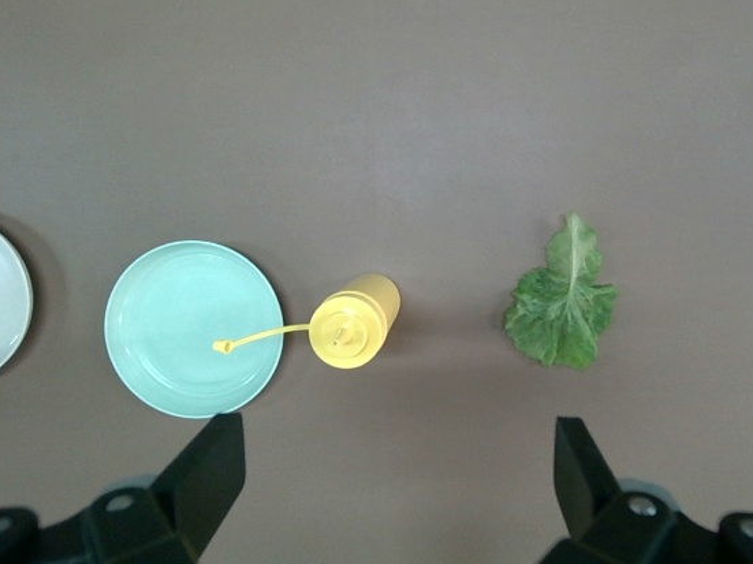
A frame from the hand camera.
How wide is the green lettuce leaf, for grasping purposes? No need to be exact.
107 mm
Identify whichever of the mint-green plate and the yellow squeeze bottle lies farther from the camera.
the mint-green plate
